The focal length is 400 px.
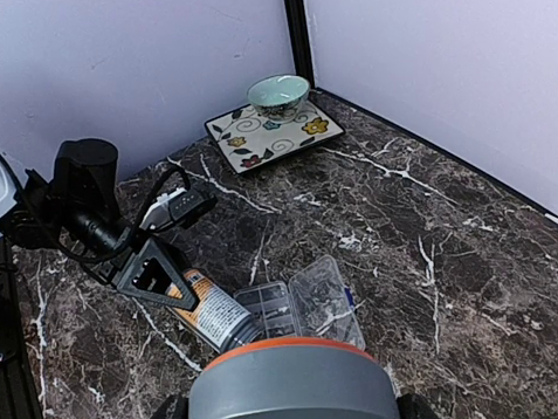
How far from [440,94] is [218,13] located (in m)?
0.451

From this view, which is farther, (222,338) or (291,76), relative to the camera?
(291,76)

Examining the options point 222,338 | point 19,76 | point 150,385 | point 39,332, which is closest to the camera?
point 222,338

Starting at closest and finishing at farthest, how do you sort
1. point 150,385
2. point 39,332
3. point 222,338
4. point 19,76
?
1. point 222,338
2. point 150,385
3. point 39,332
4. point 19,76

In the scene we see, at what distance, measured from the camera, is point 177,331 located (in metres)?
0.464

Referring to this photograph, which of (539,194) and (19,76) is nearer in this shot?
(539,194)

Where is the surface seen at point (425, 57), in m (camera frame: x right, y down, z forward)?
(0.236, -0.247, 0.591)

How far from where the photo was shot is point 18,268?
1.938 feet

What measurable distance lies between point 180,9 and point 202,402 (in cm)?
75.2

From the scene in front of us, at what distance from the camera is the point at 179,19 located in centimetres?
68.8

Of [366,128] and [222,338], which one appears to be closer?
[222,338]

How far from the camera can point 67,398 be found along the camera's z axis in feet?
1.339

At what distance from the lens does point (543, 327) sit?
377 mm

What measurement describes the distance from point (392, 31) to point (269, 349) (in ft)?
2.185

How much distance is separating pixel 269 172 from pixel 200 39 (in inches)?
12.45

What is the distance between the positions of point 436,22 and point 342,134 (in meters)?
0.252

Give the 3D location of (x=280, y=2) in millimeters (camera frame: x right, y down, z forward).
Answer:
(0, -445, 788)

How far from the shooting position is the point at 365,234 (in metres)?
0.530

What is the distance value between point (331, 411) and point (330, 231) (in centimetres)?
48.0

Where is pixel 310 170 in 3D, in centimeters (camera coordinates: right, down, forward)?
(5.1, -6.4, 64.7)

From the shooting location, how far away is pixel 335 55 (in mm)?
791

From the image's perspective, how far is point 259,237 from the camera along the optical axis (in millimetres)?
558

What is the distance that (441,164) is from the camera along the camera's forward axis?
0.607 meters
